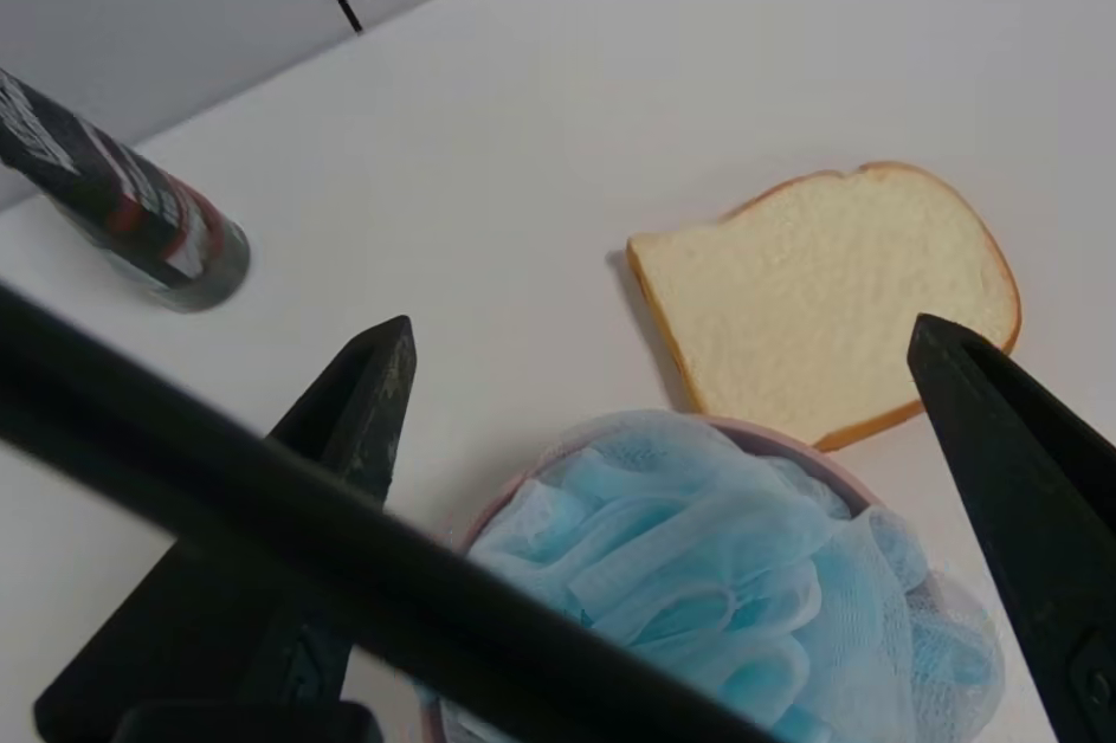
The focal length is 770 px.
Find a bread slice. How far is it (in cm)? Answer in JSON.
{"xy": [789, 286], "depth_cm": 30.0}
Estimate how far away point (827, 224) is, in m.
0.31
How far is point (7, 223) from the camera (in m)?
0.39
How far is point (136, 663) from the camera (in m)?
0.06
